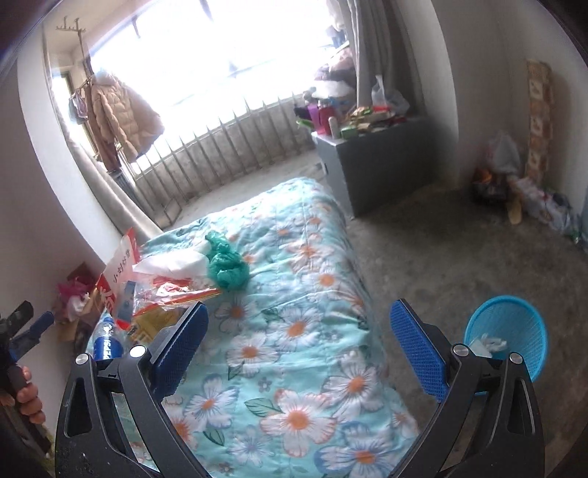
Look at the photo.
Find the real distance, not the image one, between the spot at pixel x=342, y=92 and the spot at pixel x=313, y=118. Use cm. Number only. 41.7
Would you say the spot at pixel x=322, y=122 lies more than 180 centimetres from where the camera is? no
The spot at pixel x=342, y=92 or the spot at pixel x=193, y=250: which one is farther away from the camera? spot at pixel x=342, y=92
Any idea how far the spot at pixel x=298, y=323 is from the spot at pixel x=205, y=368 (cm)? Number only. 13.5
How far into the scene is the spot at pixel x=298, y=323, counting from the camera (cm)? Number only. 25.1
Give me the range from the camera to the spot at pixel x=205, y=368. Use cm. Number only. 23.3
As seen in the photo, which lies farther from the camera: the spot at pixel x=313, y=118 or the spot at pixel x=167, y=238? spot at pixel x=313, y=118
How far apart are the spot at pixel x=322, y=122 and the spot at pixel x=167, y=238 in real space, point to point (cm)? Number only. 89.7
